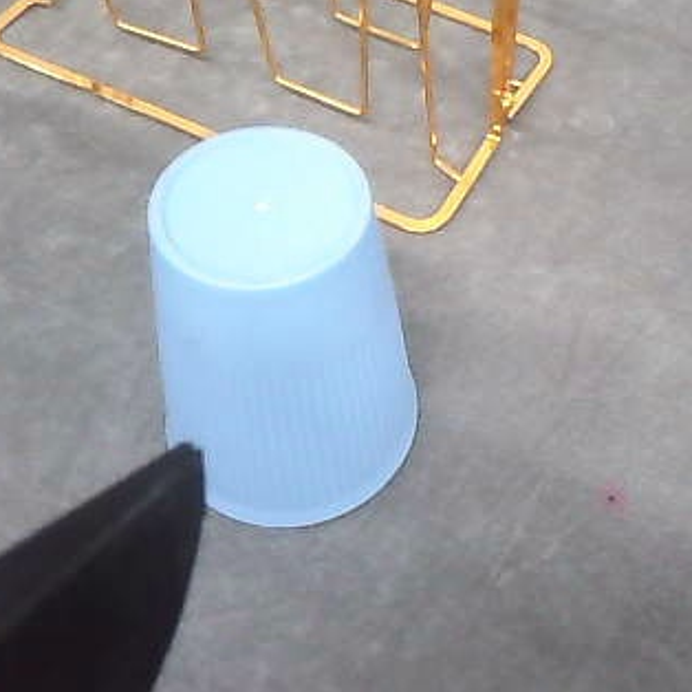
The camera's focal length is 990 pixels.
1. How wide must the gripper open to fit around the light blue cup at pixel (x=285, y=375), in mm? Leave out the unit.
65
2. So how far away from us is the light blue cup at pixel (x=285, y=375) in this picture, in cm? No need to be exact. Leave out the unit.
26
